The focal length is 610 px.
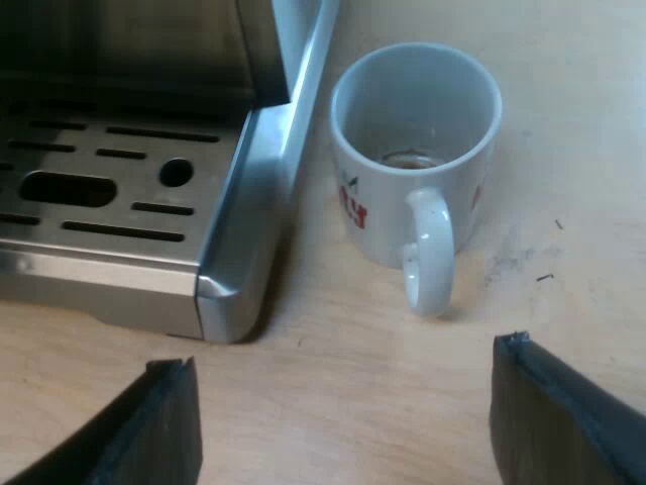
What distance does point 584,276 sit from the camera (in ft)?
1.153

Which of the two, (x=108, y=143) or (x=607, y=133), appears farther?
(x=607, y=133)

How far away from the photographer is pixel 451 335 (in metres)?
0.339

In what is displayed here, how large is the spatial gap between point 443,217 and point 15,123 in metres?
0.259

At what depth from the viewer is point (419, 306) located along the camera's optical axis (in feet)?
1.010

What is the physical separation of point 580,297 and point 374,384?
0.125 metres

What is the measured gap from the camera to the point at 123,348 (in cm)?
34.9

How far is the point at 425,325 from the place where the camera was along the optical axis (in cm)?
34.3

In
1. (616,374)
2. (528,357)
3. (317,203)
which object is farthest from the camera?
(317,203)

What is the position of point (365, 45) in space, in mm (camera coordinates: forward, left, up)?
(453, -25, 152)

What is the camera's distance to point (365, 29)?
46.0cm

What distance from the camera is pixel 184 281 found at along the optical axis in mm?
303

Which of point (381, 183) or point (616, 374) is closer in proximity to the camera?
point (381, 183)

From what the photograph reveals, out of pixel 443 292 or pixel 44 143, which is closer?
pixel 443 292

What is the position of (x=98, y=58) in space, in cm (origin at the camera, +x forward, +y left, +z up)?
(36.2, 13.6, 11.4)

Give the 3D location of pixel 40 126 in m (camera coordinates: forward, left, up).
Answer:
(0.364, 0.170, 0.074)

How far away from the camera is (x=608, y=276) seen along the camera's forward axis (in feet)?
1.150

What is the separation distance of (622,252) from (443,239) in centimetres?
14.0

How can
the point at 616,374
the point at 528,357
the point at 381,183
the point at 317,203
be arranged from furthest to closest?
1. the point at 317,203
2. the point at 616,374
3. the point at 381,183
4. the point at 528,357

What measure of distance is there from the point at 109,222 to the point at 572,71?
1.047 feet

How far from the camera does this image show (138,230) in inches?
12.58

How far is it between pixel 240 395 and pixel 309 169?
15.3 cm

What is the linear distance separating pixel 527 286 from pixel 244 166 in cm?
17.3
